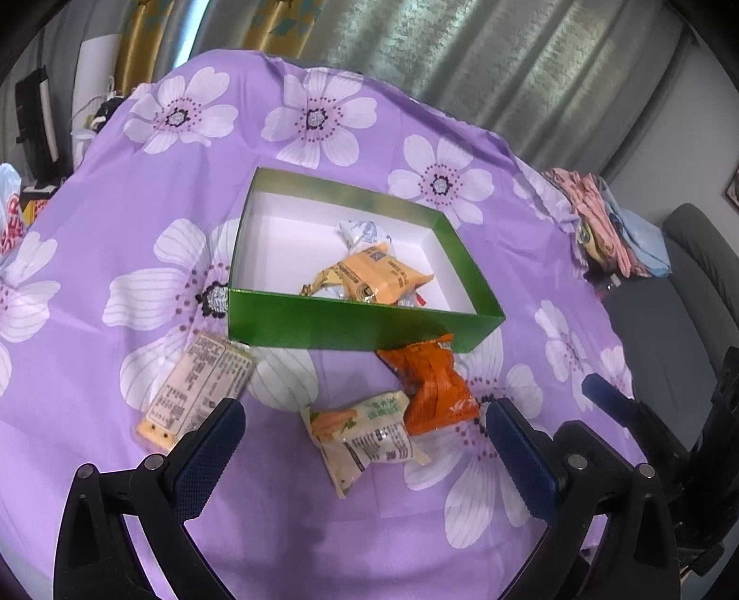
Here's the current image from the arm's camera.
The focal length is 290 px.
Distance of point (x=340, y=393) from camera < 5 inches?
No.
When you look at this photo, can you tell me which of the two, point (x=370, y=71) or point (x=299, y=355), is positioned farther away from the camera that took it? Tell me briefly.
Between point (x=370, y=71) and point (x=299, y=355), the one lying at greater depth is point (x=370, y=71).
What's the range from the camera to point (x=448, y=445)? Tell me briefly.
The range from the camera to point (x=448, y=445) is 9.3 inches.
I want to know how far point (x=299, y=355) is from point (x=591, y=233). Tell me briefly.
Point (x=299, y=355) and point (x=591, y=233) sit about 31.9 inches from each other.
